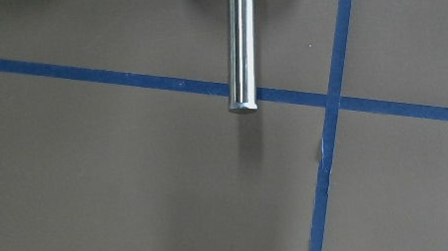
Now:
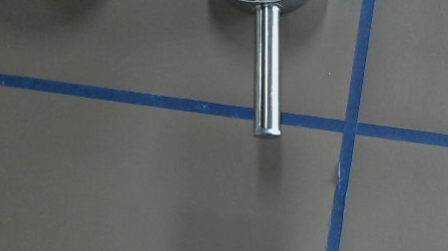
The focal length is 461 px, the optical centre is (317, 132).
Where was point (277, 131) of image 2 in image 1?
[254, 105]
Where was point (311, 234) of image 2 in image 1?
[295, 213]
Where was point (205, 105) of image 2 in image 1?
[181, 82]
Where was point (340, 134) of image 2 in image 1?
[323, 109]
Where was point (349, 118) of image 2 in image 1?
[332, 91]
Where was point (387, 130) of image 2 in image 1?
[371, 104]
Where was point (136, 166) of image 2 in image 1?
[111, 148]
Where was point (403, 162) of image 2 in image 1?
[389, 136]
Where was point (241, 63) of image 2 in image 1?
[218, 37]
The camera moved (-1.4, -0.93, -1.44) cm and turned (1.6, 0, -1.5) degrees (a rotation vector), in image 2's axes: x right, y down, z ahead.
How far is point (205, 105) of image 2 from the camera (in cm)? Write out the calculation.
In image 1: (181, 82)
Lens distortion: small
With the camera's turn undone = (181, 82) rotated by (-1.6, 0, 1.5) degrees = (183, 91)
Parallax in x = 183 - 205 = -22 px
Pixels from centre = 183 - 317 = -134 px
Depth = (focal length * move right - pixels from centre * move ahead) / parallax = (461 * (-1.4) - (-134) * (-1.44)) / (-22) = (-645.4 - 192.96) / (-22) = -838.36 / (-22) = 38.1 cm
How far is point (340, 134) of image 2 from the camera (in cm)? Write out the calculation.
In image 1: (323, 109)
Lens distortion: small
With the camera's turn undone = (323, 109) rotated by (-1.6, 0, 1.5) degrees = (323, 122)
Parallax in x = 323 - 340 = -17 px
Pixels from centre = 323 - 317 = 6 px
Depth = (focal length * move right - pixels from centre * move ahead) / parallax = (461 * (-1.4) - 6 * (-1.44)) / (-17) = (-645.4 - (-8.64)) / (-17) = -636.76 / (-17) = 37.5 cm
